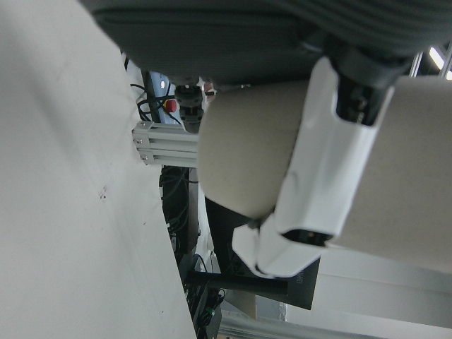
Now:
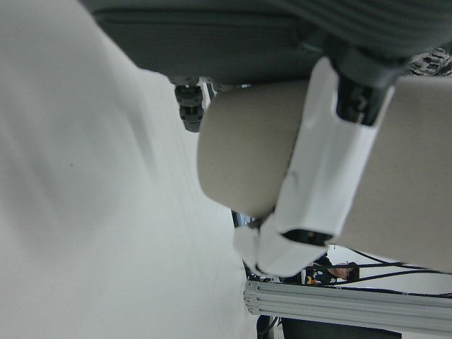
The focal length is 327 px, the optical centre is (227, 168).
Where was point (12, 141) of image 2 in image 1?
out of view
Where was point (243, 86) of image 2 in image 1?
moved
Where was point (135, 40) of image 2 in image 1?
on the gripper
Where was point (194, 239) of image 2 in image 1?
out of view
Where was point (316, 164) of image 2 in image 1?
moved
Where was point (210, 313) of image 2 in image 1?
[48, 107]
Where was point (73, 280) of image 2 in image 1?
out of view
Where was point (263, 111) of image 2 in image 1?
moved
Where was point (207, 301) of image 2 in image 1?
[38, 84]
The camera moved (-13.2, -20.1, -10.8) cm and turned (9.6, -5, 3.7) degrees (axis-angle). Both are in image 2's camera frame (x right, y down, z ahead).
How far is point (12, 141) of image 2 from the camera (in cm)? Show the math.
In image 1: out of view, so can't triangulate
Estimated depth ≈ 18.0 cm
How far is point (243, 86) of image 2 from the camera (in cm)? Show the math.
In image 1: it moved, so can't triangulate
Estimated depth ≈ 10.8 cm
